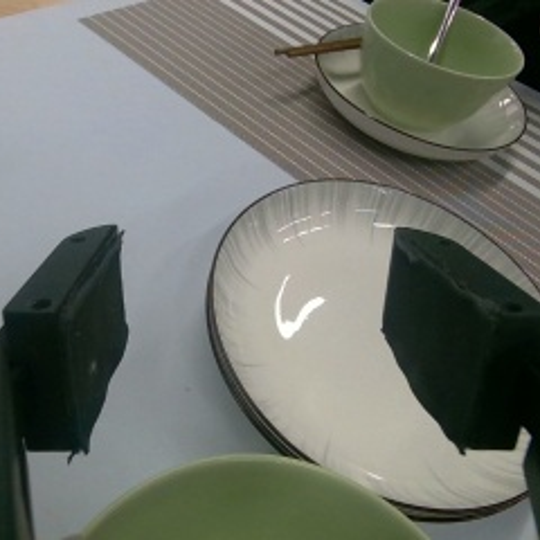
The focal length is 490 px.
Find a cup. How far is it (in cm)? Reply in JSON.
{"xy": [426, 95], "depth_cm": 35.3}
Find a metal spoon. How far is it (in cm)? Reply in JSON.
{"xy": [442, 37], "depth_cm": 40.5}
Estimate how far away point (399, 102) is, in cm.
37.0
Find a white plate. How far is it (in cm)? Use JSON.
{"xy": [491, 129], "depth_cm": 39.4}
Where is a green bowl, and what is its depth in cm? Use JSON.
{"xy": [250, 498], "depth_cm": 15.0}
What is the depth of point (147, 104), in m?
0.368
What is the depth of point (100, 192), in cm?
30.5
